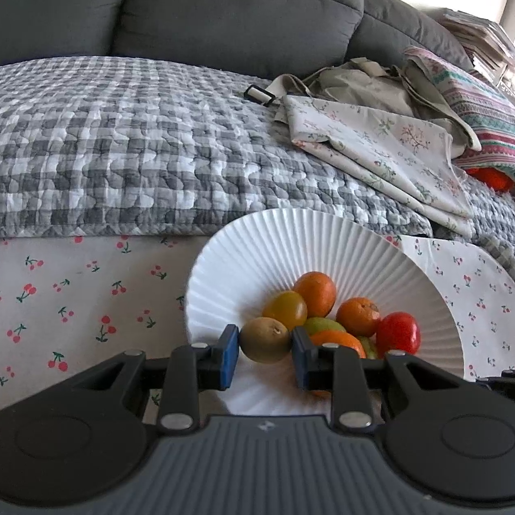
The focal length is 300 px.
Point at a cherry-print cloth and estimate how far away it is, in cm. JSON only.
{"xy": [35, 311], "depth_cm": 16.8}
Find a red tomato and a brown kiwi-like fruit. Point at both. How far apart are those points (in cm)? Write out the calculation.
Red tomato: at (397, 331), depth ≈ 19.3 cm
Brown kiwi-like fruit: at (264, 339), depth ≈ 13.8 cm
Difference across the image ≈ 9.4 cm
Depth difference = 19.3 - 13.8 = 5.5 cm
Straight-line distance = √(difference across the image² + depth difference²) = √(9.4² + 5.5²) = 10.9 cm
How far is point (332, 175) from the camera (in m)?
0.32
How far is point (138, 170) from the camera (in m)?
0.23
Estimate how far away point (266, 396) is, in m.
0.15
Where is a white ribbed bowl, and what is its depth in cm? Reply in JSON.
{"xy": [259, 254], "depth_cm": 23.1}
